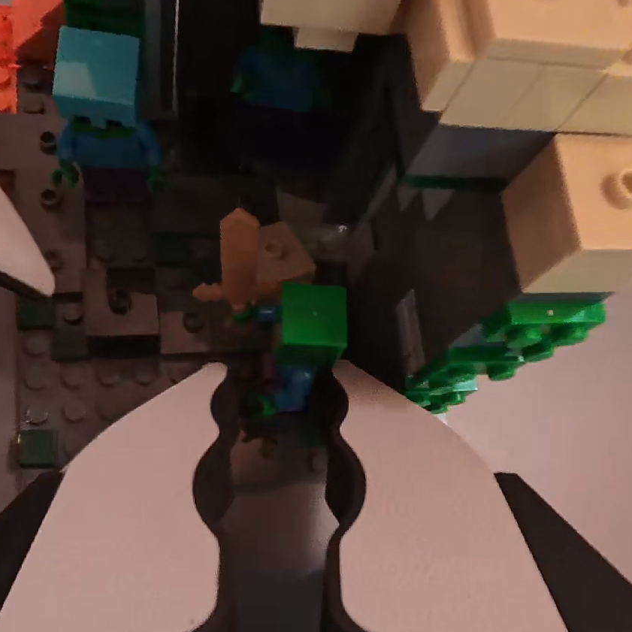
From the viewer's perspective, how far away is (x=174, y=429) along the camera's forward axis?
101 mm

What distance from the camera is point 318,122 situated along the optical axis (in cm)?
13.9

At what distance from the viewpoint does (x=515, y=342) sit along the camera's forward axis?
0.306ft

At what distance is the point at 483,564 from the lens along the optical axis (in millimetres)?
76

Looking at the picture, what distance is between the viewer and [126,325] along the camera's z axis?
14.1cm

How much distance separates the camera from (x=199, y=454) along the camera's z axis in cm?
9.4

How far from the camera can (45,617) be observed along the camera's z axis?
0.065m

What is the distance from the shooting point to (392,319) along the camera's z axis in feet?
0.387

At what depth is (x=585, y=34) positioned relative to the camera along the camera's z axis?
0.070 m
